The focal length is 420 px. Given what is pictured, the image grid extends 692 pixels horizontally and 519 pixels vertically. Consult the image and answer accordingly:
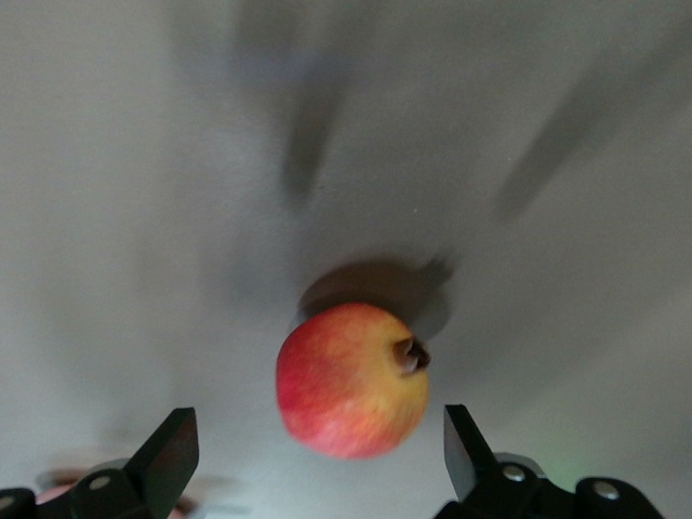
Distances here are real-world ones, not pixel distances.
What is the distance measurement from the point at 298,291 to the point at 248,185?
2.67 inches

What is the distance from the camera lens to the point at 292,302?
0.236m

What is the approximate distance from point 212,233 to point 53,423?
0.304 metres

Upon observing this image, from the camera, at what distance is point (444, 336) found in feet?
0.791

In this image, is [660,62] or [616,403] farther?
[616,403]

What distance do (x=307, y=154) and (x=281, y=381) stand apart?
0.366 ft

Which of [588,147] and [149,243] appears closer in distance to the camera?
[588,147]

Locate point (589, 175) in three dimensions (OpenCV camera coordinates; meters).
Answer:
(0.097, -0.035, 0.167)

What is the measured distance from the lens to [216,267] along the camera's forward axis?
224 mm

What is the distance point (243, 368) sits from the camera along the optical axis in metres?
0.286

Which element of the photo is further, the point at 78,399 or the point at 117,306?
the point at 78,399

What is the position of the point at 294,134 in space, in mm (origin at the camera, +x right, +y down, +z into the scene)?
(-22, -51, 169)

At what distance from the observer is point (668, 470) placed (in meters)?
0.324

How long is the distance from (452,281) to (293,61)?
12.7cm

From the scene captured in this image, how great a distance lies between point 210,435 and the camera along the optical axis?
1.179 feet

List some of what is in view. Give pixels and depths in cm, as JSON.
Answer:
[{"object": "red-orange apple", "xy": [351, 378], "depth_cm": 18.9}]

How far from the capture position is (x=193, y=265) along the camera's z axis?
0.225 metres

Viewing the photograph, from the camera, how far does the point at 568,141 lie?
0.521 feet
